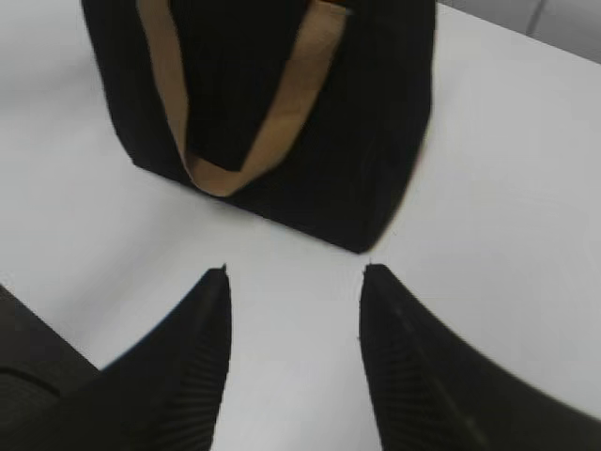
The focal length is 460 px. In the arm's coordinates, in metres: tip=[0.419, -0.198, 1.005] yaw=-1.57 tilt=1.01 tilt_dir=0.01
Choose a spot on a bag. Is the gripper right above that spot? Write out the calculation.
Bag: pixel (285, 108)
Spot straight below the gripper: (300, 432)
Gap right in the image ≈ -0.007 m
Gap up in the image ≈ 0.183 m
Image right, in the arm's axes = (cos(yaw), sin(yaw)) = (cos(-1.57), sin(-1.57)) = (0.001, -1.000)
Image up, in the arm's axes = (-sin(yaw), cos(yaw)) = (1.000, 0.001)
Move = gap right × image right + gap up × image up = -0.007 × (0.001, -1.000) + 0.183 × (1.000, 0.001) = (0.183, 0.007) m
New position = tip + move = (0.419, -0.198) + (0.183, 0.007) = (0.602, -0.191) m
Length of the move = √(0.183² + 0.007²) = 0.183 m
Lined up (within 0.02 m)? 0.183 ≥ 0.02, so no
